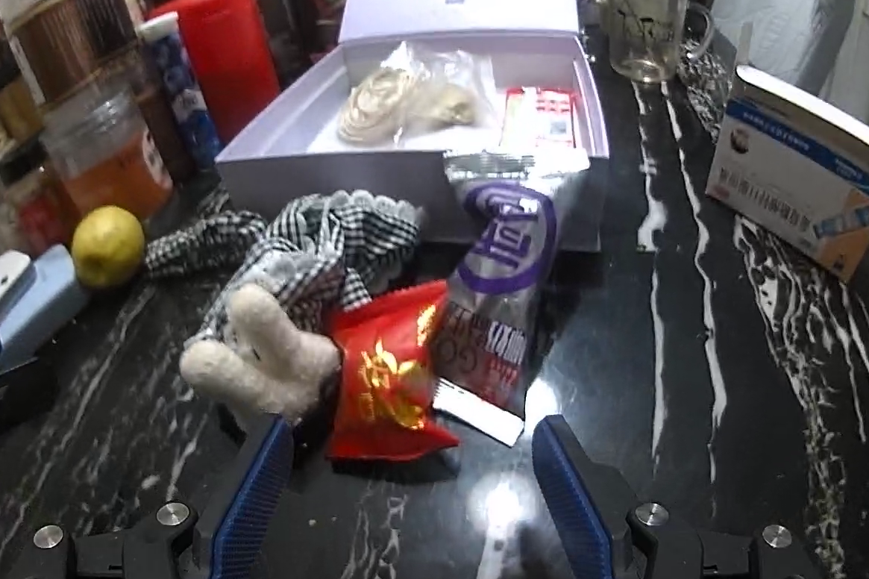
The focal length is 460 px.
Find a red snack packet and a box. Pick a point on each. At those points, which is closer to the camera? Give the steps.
Red snack packet: at (386, 383), depth ≈ 15.7 cm
Box: at (785, 134), depth ≈ 18.4 cm
Compare the depths: 15.7 < 18.4
Closer: red snack packet
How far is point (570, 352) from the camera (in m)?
0.194
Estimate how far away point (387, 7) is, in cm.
37.6
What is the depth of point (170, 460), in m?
0.182
